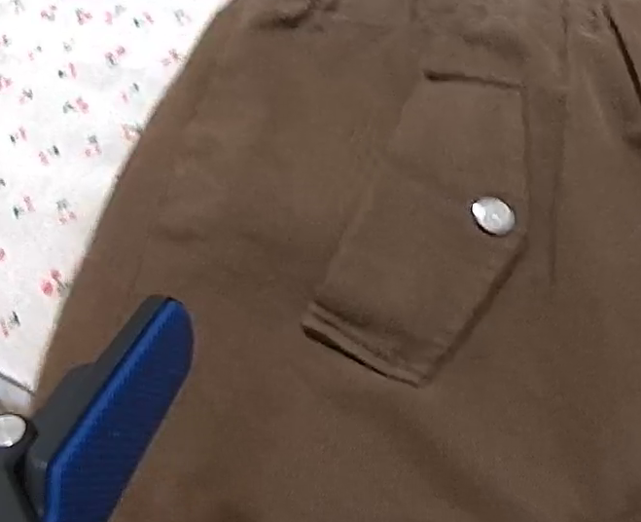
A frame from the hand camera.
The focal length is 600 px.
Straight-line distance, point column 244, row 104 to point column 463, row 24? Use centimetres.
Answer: 11.2
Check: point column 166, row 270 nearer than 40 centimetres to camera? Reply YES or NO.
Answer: YES
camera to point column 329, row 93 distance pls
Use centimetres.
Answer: 25.9
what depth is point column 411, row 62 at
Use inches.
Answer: 10.3
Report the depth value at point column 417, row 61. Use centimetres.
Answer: 26.0
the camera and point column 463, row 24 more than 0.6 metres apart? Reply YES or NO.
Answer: NO
